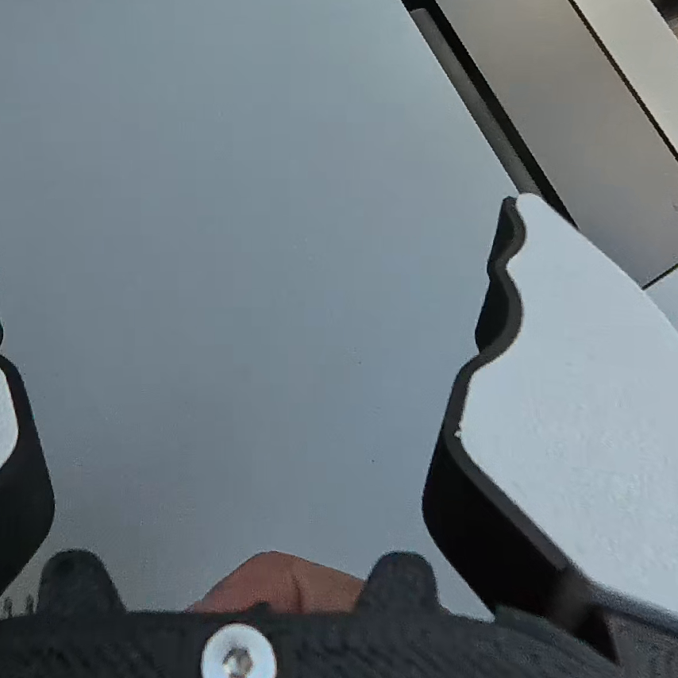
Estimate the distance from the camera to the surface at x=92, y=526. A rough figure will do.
8 inches.
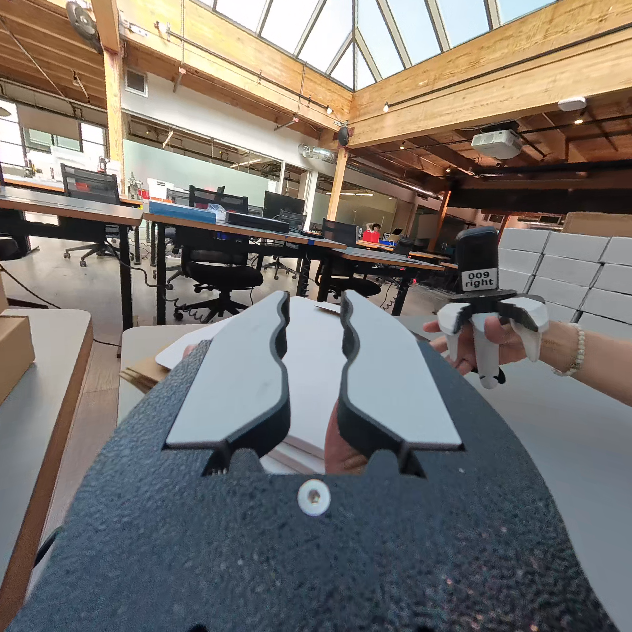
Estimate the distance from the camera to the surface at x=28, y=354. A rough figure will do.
8 inches.
